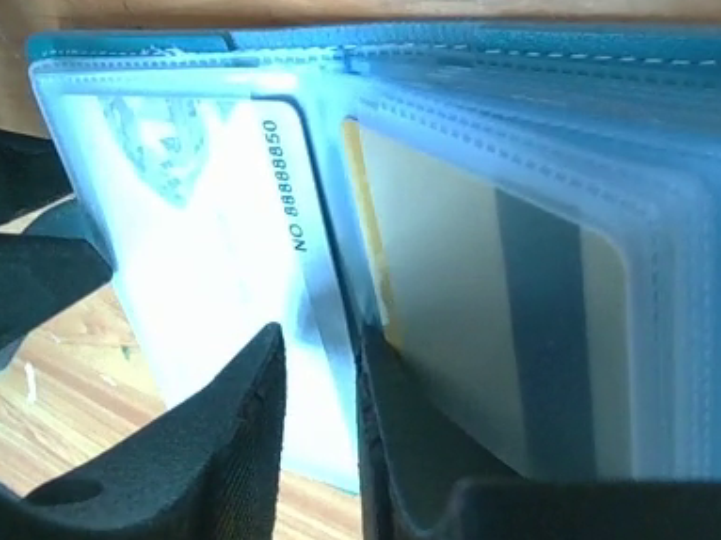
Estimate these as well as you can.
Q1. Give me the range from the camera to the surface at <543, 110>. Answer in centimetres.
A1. around 9.1 centimetres

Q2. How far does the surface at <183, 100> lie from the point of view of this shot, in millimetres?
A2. around 137 millimetres

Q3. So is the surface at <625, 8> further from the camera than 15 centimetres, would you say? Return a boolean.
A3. false

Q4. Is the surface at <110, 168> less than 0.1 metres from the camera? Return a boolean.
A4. false

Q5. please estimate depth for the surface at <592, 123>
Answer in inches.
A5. around 3.4 inches

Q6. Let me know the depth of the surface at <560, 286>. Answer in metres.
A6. around 0.091 metres

